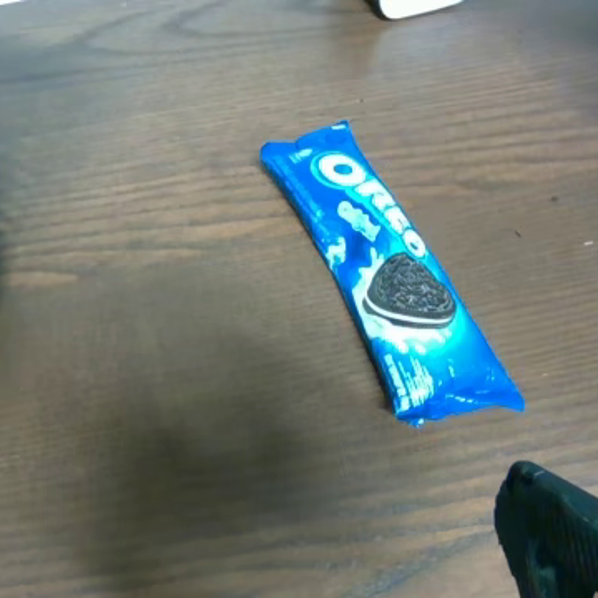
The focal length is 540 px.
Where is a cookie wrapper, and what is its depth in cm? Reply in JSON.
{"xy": [444, 376], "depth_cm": 24.2}
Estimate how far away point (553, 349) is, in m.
0.270
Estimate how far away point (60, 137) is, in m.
0.388
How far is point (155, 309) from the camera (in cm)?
30.0
